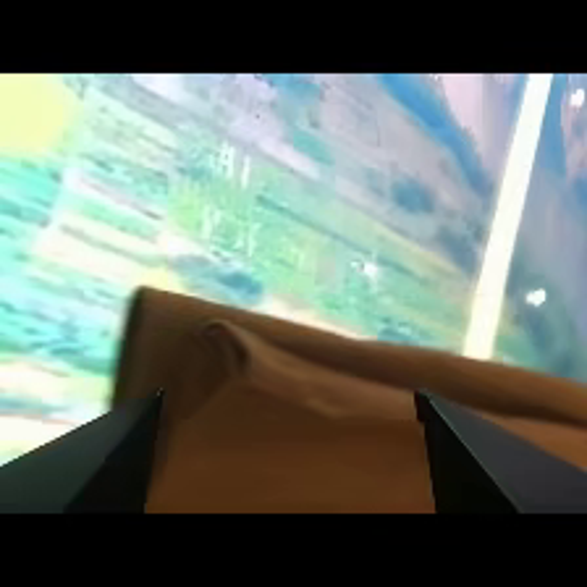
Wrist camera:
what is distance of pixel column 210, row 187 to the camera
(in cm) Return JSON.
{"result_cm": 24.6}

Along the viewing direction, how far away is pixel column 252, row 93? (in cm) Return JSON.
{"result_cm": 26.0}

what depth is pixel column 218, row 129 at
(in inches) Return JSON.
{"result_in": 9.8}

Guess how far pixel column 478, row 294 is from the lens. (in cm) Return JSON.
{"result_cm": 31.1}

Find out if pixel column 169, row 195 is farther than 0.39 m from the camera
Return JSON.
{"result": false}

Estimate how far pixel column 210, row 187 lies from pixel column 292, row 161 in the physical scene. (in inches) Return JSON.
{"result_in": 1.6}

